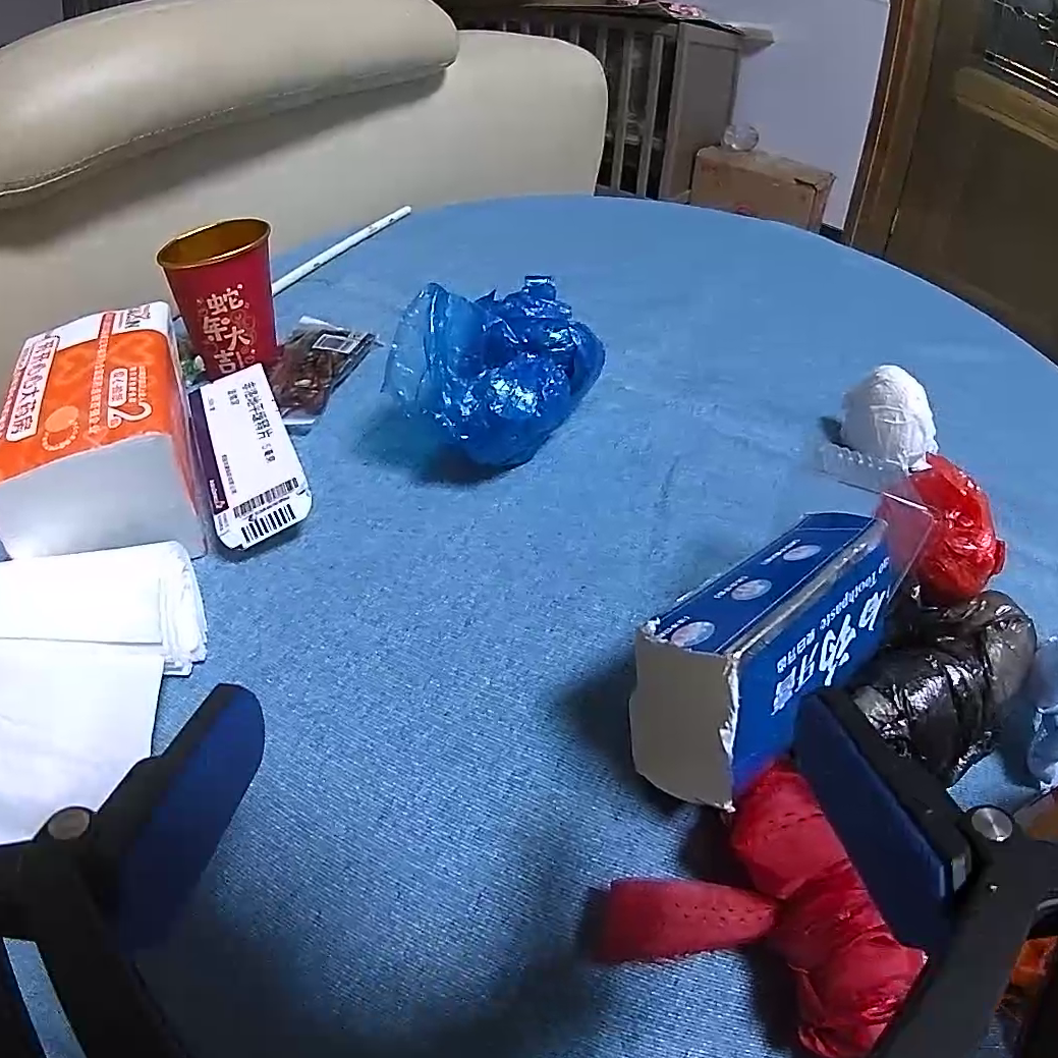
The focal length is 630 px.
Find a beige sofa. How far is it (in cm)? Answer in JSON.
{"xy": [140, 87], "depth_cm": 28.3}
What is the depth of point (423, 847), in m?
0.17
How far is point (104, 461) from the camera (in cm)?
19.7
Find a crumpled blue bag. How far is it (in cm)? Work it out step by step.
Pixel: (496, 368)
Edge pixels: (420, 290), (560, 426)
Size in the image = √((560 − 420)² + (426 − 290)²) = 195 px
True size ≈ 8.9 cm
Depth = focal length × true size ÷ size in the image = 630 × 8.9 ÷ 195 = 28.8 cm
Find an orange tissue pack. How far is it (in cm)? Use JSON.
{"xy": [93, 434], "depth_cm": 19.7}
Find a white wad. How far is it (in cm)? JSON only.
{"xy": [893, 414], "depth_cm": 28.4}
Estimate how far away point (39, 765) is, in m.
0.16
